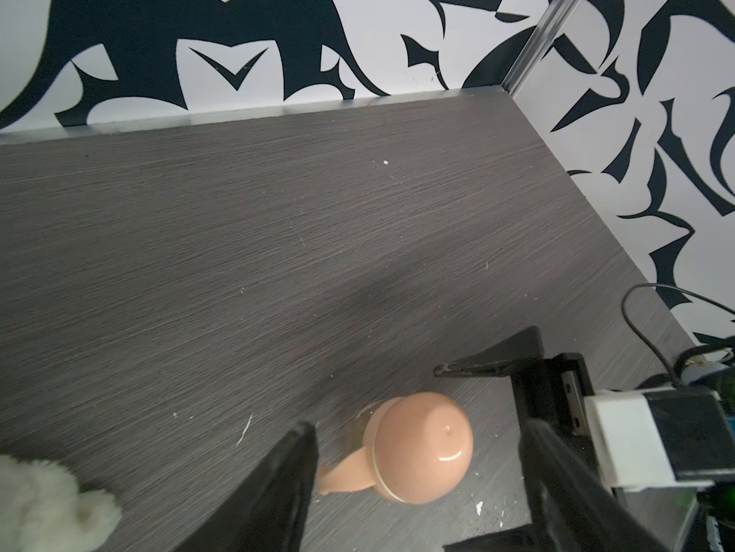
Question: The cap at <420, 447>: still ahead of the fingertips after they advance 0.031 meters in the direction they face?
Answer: Yes.

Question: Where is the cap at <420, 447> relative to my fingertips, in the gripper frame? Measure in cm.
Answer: Right: 0.4 centimeters, down: 8.9 centimeters, forward: 5.8 centimeters.

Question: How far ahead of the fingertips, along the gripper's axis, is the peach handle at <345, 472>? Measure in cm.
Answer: Roughly 6.9 centimeters.

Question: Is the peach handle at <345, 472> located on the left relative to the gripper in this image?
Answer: Yes.

